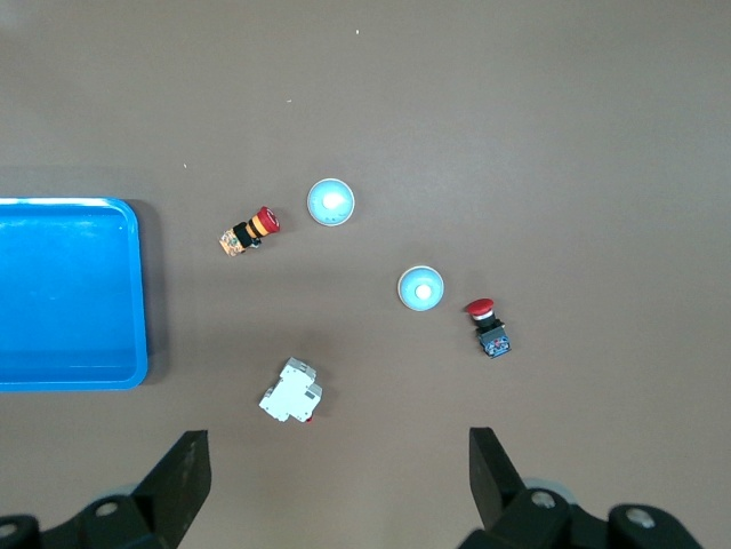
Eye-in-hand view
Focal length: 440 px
What's the depth to pixel column 126, row 138? Tell me briefly.
From the lens, pixel column 126, row 138 is about 595 millimetres away.

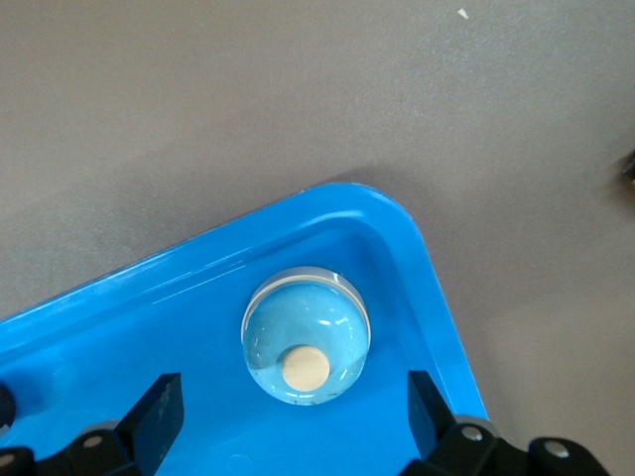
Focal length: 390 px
What's the depth to pixel column 231, row 31? Tell me briefly.
From the lens, pixel column 231, row 31 is about 172 millimetres away.

